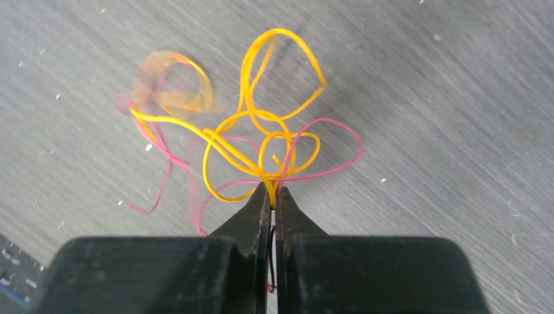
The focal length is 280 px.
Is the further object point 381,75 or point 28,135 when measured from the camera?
point 28,135

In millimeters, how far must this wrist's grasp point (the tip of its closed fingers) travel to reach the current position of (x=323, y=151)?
59

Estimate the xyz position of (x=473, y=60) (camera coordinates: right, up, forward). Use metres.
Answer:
(0.112, 0.056, 0.160)

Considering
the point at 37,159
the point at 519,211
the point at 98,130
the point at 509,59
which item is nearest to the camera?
the point at 509,59

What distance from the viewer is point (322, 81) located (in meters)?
0.179

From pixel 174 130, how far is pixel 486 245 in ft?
0.775

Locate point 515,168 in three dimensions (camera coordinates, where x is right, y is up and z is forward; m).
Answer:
(0.148, -0.007, 0.175)

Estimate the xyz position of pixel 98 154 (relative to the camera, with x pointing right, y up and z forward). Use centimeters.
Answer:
(-14.6, 0.3, 22.7)

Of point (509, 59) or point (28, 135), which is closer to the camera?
point (509, 59)

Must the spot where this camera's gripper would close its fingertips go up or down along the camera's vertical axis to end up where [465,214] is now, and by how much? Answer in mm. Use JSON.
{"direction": "down", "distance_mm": 21}

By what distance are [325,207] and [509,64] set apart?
0.460 ft

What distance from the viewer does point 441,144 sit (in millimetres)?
178

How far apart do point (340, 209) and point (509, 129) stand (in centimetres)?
11.5

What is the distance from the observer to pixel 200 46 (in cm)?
18.5

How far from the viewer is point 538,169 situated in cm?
17.3

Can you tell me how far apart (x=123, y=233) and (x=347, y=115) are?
0.707ft

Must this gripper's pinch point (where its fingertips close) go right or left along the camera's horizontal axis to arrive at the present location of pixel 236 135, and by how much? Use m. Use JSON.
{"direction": "left", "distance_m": 0.027}

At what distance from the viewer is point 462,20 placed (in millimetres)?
155

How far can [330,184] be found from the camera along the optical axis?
7.86 inches

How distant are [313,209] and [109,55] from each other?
18.3 cm

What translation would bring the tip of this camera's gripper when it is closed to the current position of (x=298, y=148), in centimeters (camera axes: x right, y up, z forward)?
(1.7, 2.4, 4.6)

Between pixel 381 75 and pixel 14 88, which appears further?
pixel 14 88

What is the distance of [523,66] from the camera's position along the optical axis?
6.18 inches

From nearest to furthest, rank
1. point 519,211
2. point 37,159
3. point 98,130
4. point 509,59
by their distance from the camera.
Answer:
point 509,59, point 519,211, point 98,130, point 37,159

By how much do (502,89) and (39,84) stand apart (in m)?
0.319

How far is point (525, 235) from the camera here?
188mm

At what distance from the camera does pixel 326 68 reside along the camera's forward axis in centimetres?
17.6
